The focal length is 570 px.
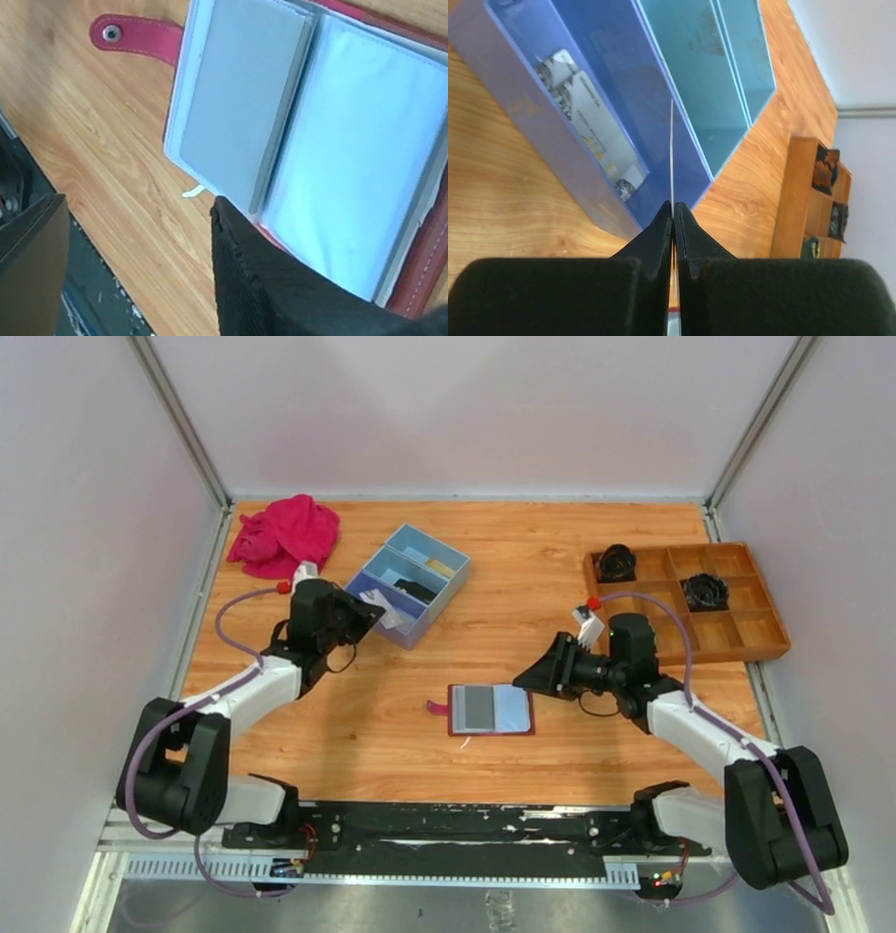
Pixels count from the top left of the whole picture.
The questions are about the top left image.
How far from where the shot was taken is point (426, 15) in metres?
0.190

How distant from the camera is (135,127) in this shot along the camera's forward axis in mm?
341

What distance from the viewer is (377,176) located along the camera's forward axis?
0.653 feet

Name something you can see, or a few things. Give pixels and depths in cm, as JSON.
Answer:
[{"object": "grey card", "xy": [244, 90], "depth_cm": 24.0}]

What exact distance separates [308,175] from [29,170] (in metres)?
0.339

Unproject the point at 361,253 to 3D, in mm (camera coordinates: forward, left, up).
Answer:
(208, -47, -30)

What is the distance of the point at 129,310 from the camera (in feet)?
1.231

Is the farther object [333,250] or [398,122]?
[333,250]

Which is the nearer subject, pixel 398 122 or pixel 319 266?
pixel 398 122

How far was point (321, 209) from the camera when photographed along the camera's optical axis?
0.221 metres

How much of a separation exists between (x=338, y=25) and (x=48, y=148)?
1.031 feet

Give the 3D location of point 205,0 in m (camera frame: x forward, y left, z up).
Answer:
(0.251, 0.009, 0.075)

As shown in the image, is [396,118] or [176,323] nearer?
[396,118]

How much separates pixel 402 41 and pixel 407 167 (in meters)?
0.040

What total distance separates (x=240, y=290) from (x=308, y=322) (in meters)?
0.021

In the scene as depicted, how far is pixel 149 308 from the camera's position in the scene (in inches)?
13.92

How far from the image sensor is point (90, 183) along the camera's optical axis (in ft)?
1.310

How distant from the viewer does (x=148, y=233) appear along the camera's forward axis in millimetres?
345
